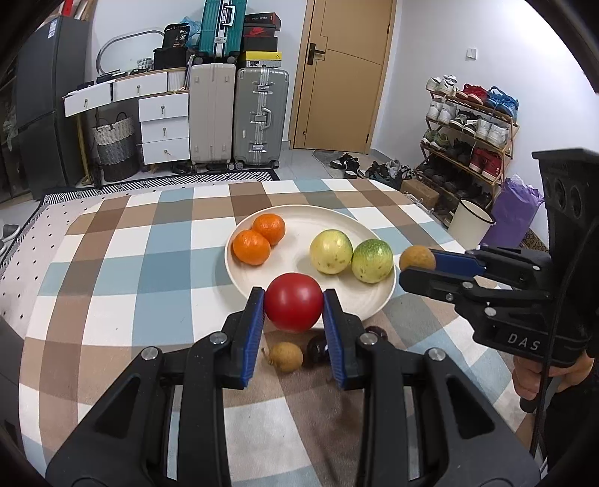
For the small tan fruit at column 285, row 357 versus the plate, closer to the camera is the small tan fruit.
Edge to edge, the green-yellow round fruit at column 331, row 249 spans 0.052 meters.
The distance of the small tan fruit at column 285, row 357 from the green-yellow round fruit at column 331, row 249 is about 0.135 meters.
